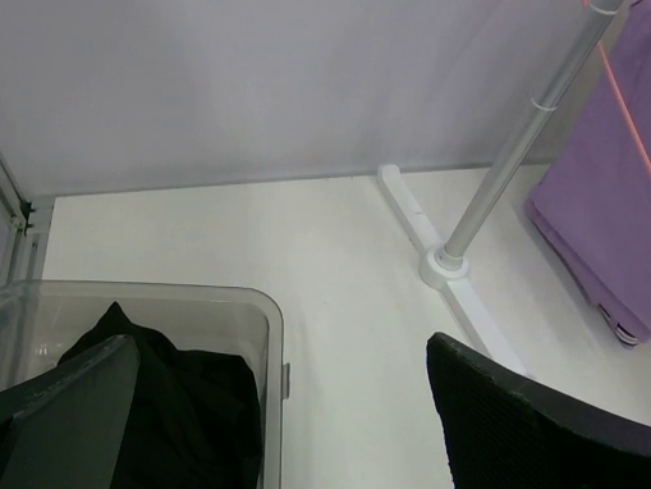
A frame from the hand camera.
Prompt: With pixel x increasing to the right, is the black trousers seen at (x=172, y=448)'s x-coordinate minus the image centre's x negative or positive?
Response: Negative

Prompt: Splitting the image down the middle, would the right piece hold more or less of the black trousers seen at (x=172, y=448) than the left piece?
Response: Less

